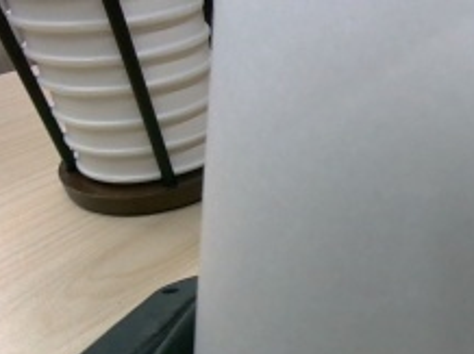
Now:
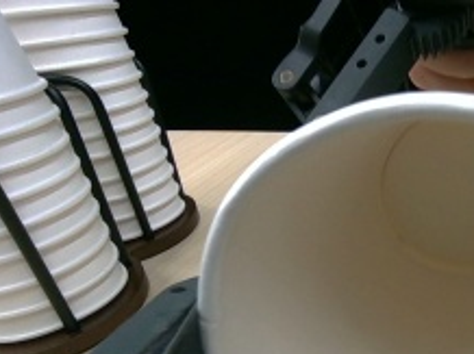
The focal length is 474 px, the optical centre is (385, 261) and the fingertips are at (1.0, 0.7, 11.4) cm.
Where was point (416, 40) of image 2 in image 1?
out of view
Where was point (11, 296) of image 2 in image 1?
[118, 132]
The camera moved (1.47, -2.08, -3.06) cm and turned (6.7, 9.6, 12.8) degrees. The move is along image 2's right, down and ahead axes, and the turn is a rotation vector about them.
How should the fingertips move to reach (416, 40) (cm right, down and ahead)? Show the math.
In image 1: out of view, so can't triangulate
Depth by eye: about 15.6 cm
Right of the camera = (x - centre x) * depth / focal length = (416 - 385) * 15.6 / 474 = 1.0 cm
Down from the camera = (y - centre y) * depth / focal length = (40 - 261) * 15.6 / 474 = -7.3 cm
Offset = (right, down, depth) - fingertips = (1.0, -7.3, 15.6) - (1.0, 0.7, 11.4) = (0.0, -8.0, 4.2) cm
Between the fingers? no
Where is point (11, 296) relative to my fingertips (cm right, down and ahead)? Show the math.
In image 1: (118, 132)
Lens distortion: small
Without the rotation = (118, 132) rotated by (-6.7, -9.6, -12.8) degrees = (-11, 255)
Disparity in y = 255 - 296 = -41 px
Pixels from centre = 255 - 261 = -6 px
Depth = (focal length * move down - pixels from centre * move ahead) / disparity = (474 * (-2.08) - (-6) * (-3.06)) / (-41) = (-985.92 - 18.36) / (-41) = -1004.28 / (-41) = 24.5 cm
Right of the camera: about -19.6 cm
Down from the camera: about 1.8 cm
Offset = (right, down, depth) - fingertips = (-19.6, 1.8, 24.5) - (1.0, 0.7, 11.4) = (-20.6, 1.1, 13.1) cm
Between the fingers? no
